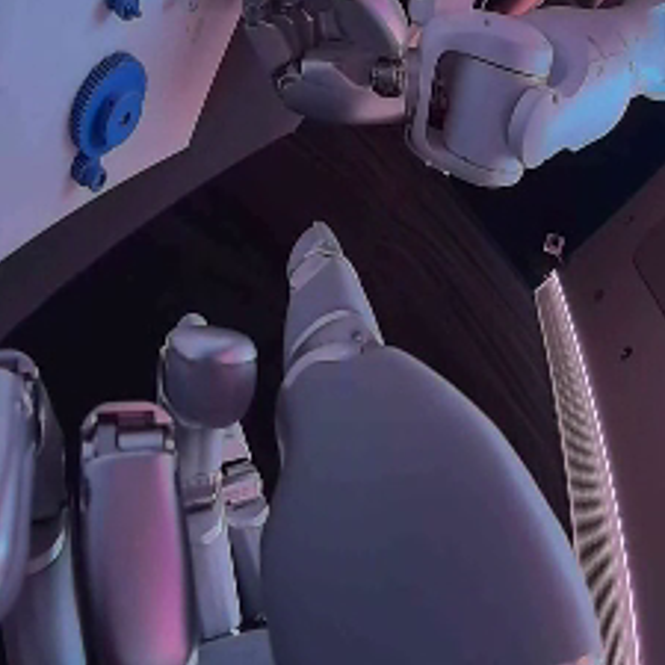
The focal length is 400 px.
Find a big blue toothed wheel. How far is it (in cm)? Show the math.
Position in the image: (107, 110)
Edges: (75, 175), (133, 58)
Span in pixels = sqrt((133 - 75)^2 + (175 - 58)^2) = 131 px
Real span: about 7.4 cm
Distance from the camera = focal length * real span / span in pixels = 400 * 7.4 / 131 = 22.6 cm
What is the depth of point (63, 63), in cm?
16.6
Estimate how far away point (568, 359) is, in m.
2.19
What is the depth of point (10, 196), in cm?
19.1
